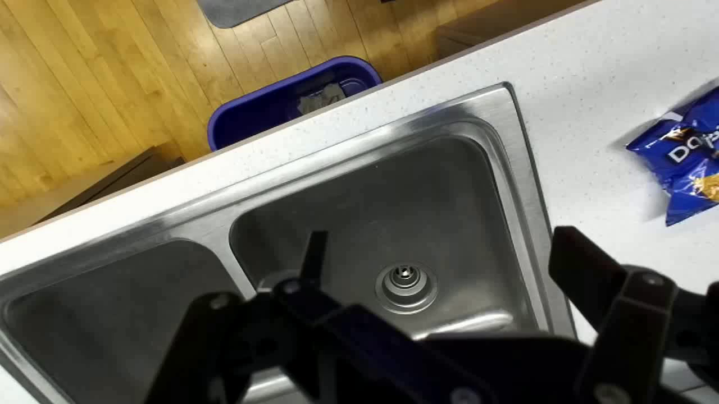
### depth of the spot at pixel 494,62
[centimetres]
45.3 centimetres.

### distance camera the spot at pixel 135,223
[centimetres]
53.6 centimetres.

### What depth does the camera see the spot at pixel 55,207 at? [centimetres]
101.5 centimetres.

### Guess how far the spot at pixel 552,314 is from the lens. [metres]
0.594 metres.

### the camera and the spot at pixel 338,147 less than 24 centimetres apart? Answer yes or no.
No.

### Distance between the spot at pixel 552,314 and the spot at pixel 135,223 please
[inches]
23.2 inches.

